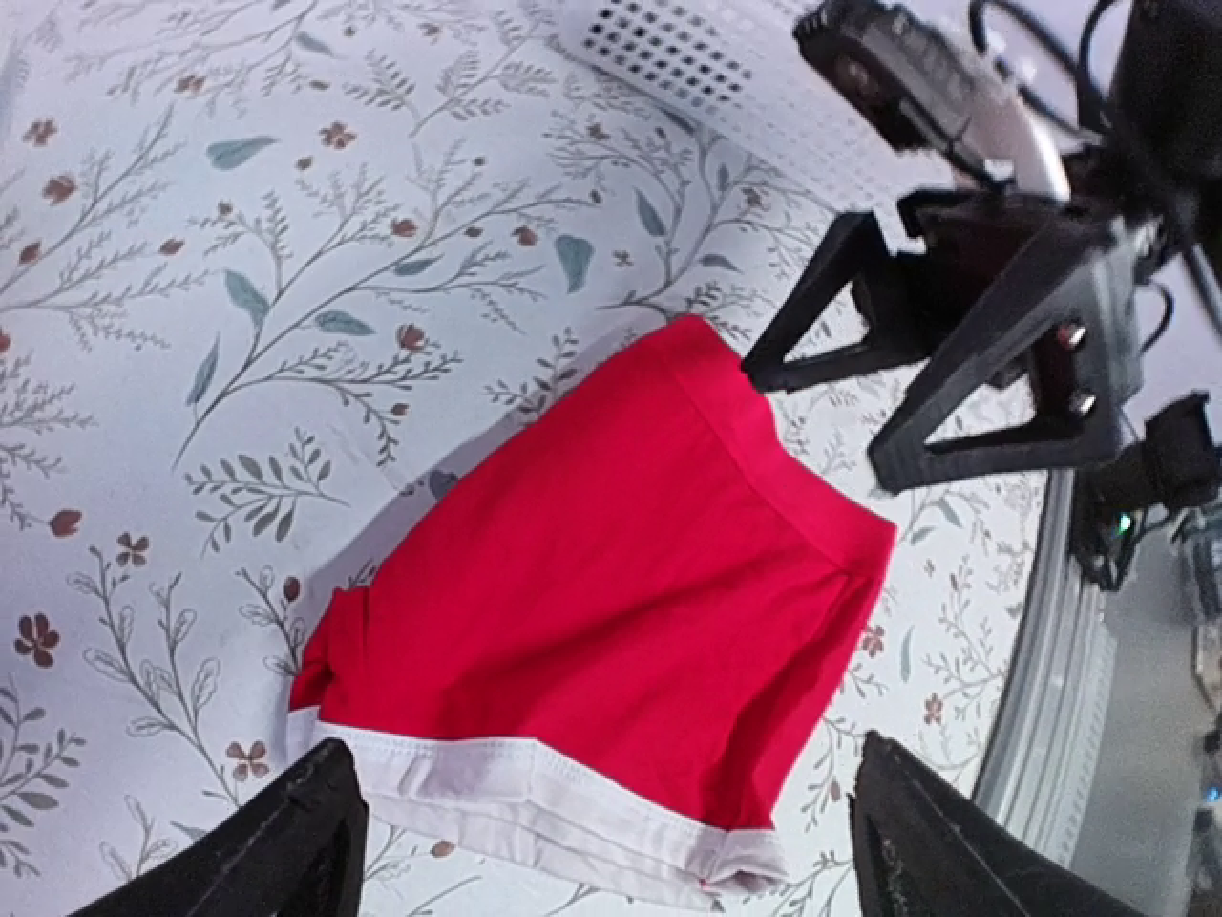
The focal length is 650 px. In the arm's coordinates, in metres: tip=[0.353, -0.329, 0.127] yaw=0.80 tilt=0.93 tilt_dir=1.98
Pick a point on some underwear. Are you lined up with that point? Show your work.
Underwear: pixel (579, 682)
Going straight down, the gripper lands at: (442, 736)
Error right in the image ≈ 0.046 m
Error up in the image ≈ 0.020 m
Image right, in the arm's axes = (cos(yaw), sin(yaw)) = (cos(0.80), sin(0.80)) = (0.697, 0.717)
Image up, in the arm's axes = (-sin(yaw), cos(yaw)) = (-0.717, 0.697)
Move = error right * image right + error up * image up = 0.046 * (0.697, 0.717) + 0.020 * (-0.717, 0.697) = (0.018, 0.047) m
New position = tip + move = (0.353, -0.329) + (0.018, 0.047) = (0.371, -0.282) m
Length of the move = sqrt(0.018^2 + 0.047^2) = 0.050 m
Lined up (within 0.02 m)? 0.050 >= 0.02, so no
